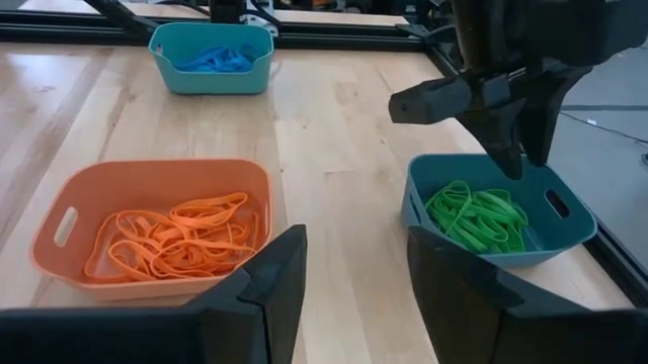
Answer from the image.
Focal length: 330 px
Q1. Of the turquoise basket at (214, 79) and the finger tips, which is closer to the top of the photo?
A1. the turquoise basket at (214, 79)

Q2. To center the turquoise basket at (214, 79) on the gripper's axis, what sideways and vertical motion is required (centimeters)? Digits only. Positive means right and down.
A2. (-15.7, -3.3)

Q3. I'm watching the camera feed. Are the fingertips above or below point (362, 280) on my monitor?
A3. above

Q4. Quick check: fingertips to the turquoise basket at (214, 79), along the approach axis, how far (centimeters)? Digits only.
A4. 35.1

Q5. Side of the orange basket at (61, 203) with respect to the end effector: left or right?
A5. left

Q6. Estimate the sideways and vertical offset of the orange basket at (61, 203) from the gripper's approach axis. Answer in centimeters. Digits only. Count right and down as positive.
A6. (-20.2, 4.0)

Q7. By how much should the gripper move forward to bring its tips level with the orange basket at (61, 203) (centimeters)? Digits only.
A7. 11.9

